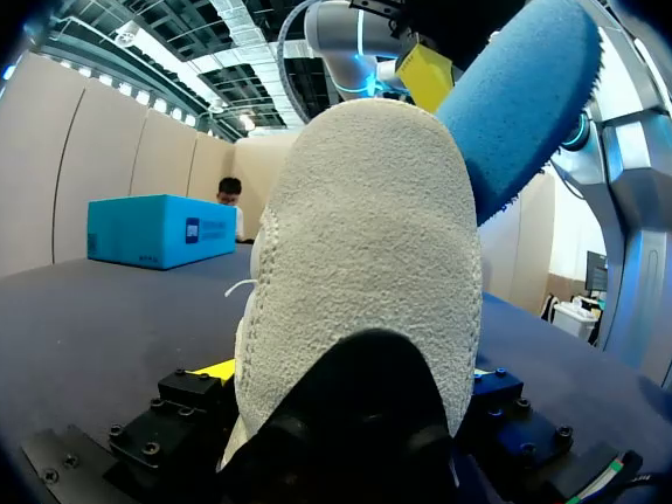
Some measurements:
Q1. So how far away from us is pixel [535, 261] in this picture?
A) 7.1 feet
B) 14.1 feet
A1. A

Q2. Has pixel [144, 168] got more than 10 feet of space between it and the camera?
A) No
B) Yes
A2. A

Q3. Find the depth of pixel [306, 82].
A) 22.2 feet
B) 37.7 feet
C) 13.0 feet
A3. C

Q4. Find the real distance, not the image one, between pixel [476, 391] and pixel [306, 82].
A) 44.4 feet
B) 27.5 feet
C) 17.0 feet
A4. C

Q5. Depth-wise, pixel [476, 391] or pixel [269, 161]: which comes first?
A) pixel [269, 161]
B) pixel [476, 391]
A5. B

